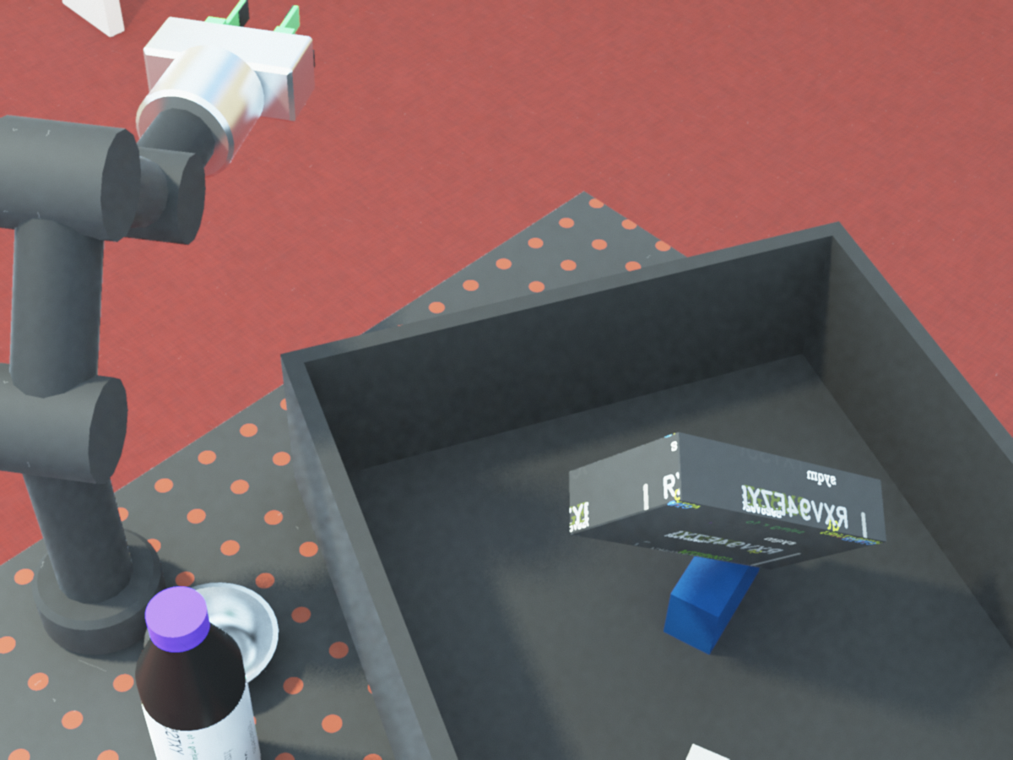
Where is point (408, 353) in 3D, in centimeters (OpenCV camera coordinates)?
(-6.3, -1.7, 94.0)

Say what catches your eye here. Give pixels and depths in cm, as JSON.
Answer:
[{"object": "bottle", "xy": [193, 683], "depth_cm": 73.7}, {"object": "block", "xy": [706, 600], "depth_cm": 88.9}]

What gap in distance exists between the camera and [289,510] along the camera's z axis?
3.222 ft

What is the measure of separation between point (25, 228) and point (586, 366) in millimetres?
404

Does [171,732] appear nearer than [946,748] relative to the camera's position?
Yes

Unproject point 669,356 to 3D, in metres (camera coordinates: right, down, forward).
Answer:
(0.116, -0.017, 1.040)

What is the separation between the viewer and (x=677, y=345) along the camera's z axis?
103.4cm

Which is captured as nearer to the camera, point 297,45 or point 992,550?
point 992,550

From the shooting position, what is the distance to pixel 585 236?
3.881ft

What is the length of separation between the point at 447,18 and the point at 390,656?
2.48 m

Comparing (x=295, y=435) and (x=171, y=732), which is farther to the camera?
(x=295, y=435)

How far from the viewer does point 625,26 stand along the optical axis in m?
3.08

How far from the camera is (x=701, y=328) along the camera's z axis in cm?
103.0

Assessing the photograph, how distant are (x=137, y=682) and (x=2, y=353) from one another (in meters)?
1.75

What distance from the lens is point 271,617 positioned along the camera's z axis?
0.90 m

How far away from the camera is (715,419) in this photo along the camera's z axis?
104.7cm

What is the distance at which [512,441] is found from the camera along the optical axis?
1.03 meters

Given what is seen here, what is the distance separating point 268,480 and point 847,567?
0.39m
